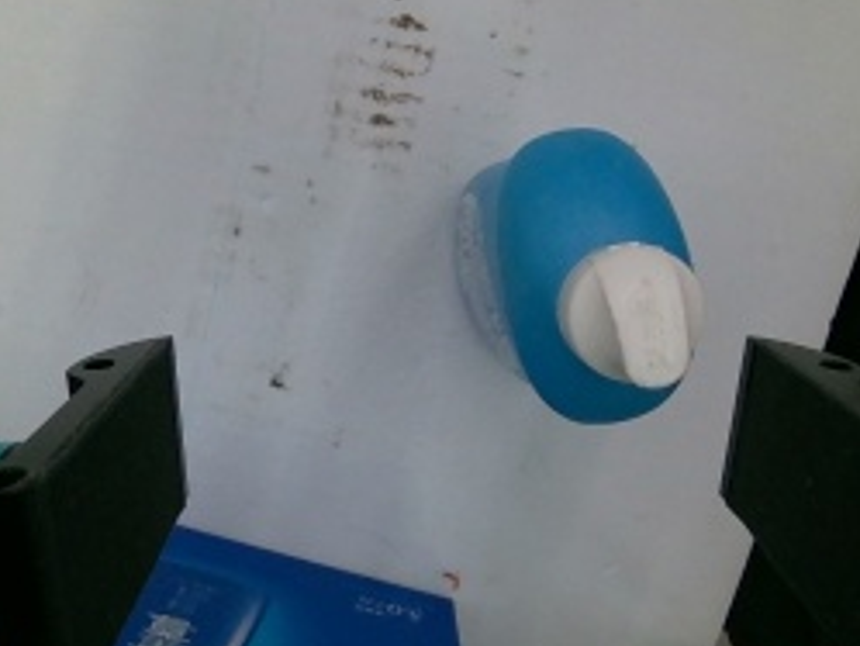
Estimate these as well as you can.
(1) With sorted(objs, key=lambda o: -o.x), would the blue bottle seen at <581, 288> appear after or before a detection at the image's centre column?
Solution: before
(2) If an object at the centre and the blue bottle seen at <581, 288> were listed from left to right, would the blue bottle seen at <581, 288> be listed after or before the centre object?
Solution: after
